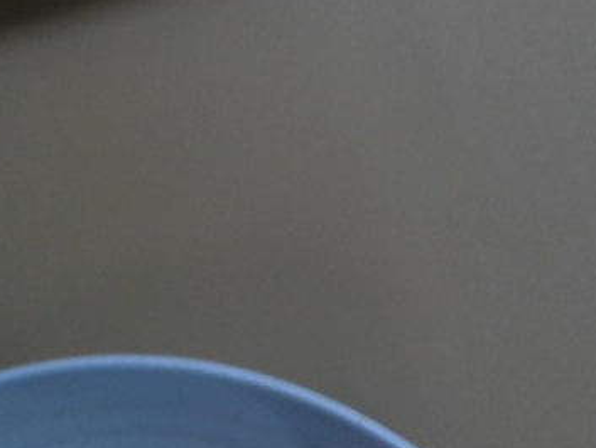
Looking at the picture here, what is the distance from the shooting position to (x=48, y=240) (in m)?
0.212

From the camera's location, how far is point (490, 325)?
0.700ft

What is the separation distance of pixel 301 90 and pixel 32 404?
11.0cm

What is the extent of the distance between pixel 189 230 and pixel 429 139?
0.229ft

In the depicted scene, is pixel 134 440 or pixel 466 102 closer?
pixel 134 440

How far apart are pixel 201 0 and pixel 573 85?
0.106m

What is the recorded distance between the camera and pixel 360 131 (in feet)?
0.710

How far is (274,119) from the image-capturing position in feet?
0.711

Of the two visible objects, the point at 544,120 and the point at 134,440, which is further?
the point at 544,120

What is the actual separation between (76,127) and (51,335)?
0.059 meters

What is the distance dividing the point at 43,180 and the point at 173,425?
77 mm

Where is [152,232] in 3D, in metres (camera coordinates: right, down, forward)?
(-0.040, 0.002, 0.212)

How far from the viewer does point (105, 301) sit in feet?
0.693

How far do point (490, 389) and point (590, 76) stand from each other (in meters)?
0.090

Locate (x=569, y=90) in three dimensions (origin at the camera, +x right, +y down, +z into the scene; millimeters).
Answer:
(74, -37, 224)

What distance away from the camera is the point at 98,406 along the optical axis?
0.635 feet

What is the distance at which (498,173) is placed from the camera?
21.8cm

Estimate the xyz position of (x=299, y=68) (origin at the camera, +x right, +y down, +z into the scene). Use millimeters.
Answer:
(0, -43, 220)

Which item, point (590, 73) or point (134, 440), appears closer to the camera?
point (134, 440)

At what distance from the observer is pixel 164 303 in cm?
21.2

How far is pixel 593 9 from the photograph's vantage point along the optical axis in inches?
8.94
